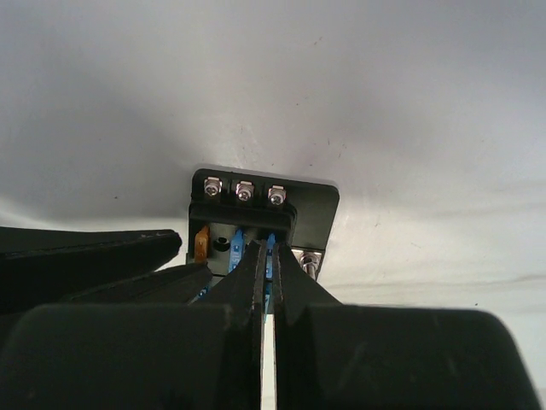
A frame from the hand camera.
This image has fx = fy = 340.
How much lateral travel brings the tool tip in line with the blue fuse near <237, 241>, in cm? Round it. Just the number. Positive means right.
-1

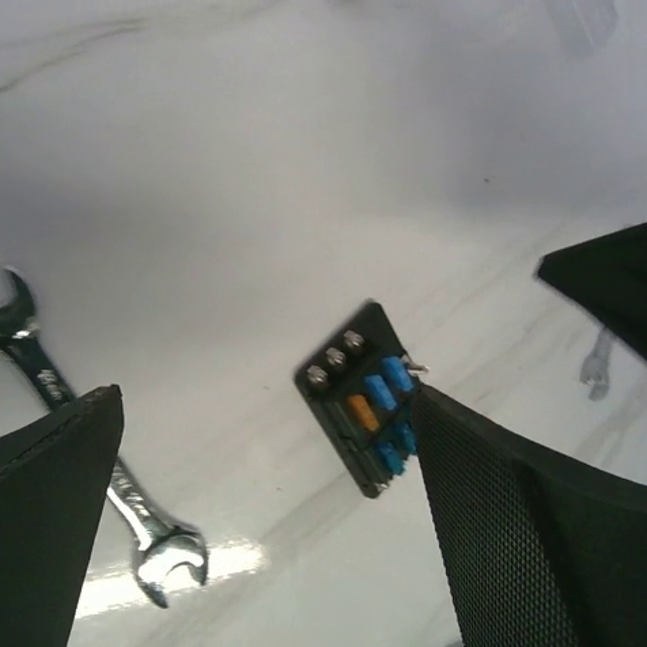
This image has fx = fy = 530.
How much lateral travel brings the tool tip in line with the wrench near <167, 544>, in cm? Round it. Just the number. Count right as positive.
-4

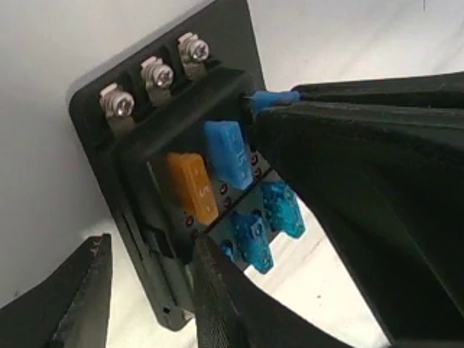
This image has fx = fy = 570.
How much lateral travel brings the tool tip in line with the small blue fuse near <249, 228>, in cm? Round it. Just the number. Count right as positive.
3

